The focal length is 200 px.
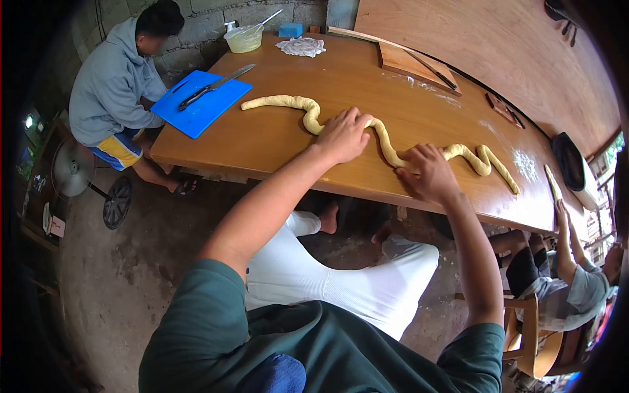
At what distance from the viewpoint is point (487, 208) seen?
0.430 m

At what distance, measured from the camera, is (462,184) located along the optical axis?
45.6cm

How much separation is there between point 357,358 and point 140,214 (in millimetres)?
1717

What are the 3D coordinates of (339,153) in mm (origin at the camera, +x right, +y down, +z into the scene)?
(31, -86, 385)

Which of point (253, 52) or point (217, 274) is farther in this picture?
point (253, 52)

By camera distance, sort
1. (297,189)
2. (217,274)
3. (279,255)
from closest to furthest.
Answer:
1. (217,274)
2. (297,189)
3. (279,255)

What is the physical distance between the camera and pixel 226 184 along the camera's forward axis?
4.187 ft

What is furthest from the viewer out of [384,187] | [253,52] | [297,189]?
[253,52]

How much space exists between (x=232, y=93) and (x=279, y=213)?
41.9 cm

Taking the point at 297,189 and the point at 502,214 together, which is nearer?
the point at 297,189

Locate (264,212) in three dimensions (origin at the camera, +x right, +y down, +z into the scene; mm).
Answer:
(-91, 23, 304)

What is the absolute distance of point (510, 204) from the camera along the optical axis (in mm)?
441

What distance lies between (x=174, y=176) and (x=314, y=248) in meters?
1.165

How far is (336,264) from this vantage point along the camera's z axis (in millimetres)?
1129

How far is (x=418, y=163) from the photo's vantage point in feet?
1.258

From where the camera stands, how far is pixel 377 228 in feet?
3.634

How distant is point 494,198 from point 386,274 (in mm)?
416

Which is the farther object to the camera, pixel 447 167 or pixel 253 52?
pixel 253 52

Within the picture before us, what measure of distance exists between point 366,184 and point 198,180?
1.290 meters

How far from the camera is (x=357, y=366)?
20.0 cm

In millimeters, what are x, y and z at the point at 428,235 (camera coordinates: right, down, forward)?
(709, 256, 1217)

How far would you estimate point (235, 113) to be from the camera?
0.467m

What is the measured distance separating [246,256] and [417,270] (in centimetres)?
51.1
